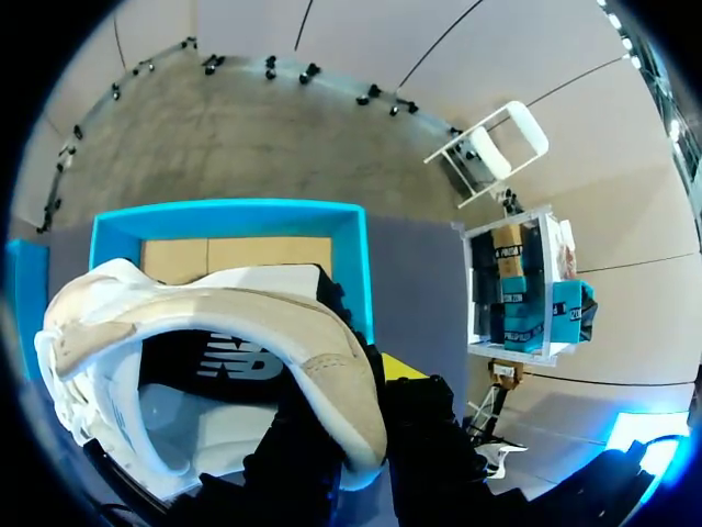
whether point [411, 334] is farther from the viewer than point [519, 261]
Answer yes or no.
no
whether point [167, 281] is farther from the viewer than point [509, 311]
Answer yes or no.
no
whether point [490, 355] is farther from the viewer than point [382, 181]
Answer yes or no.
no
